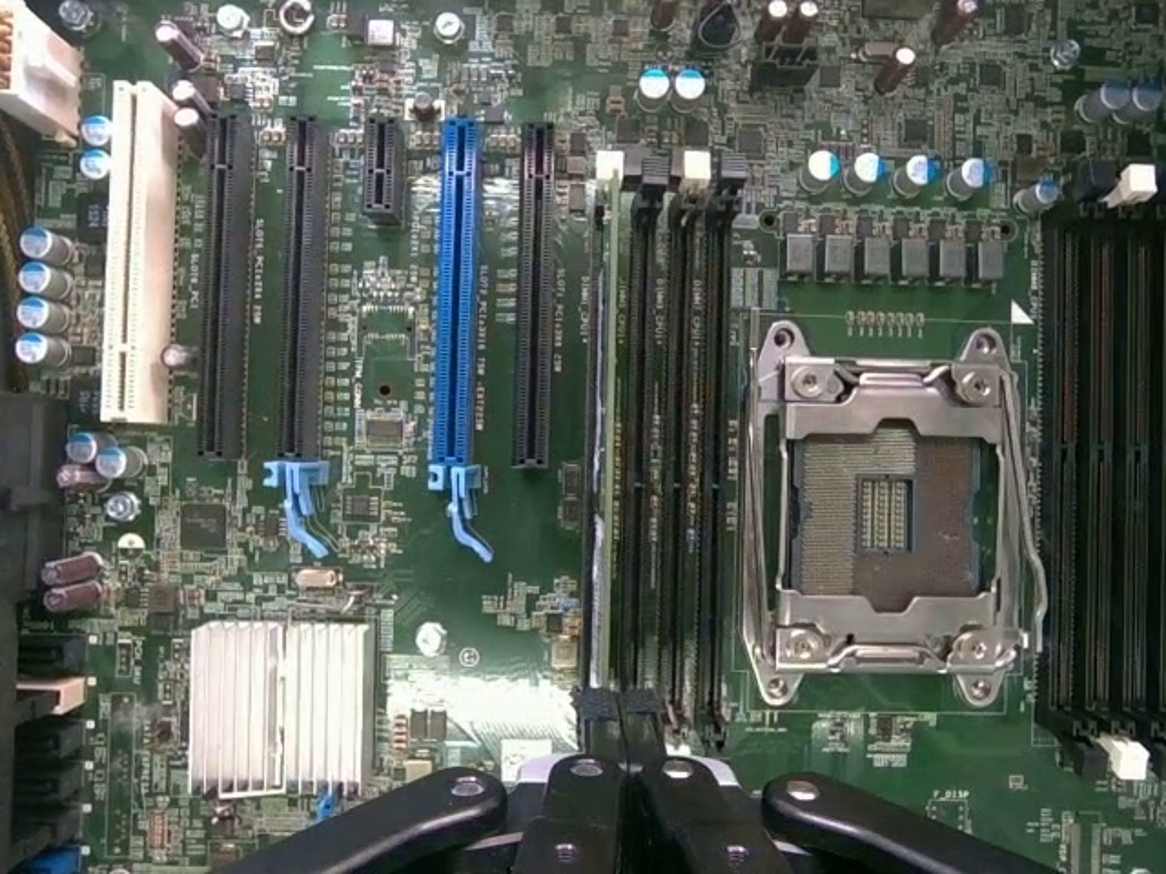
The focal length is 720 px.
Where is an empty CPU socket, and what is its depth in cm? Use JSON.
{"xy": [895, 492], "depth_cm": 19.2}
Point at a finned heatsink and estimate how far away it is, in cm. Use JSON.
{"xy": [283, 701], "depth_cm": 18.2}
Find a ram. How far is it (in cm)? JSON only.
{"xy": [600, 437], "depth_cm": 17.3}
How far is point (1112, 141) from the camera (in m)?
0.199
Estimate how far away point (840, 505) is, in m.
0.192
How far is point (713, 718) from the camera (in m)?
0.189
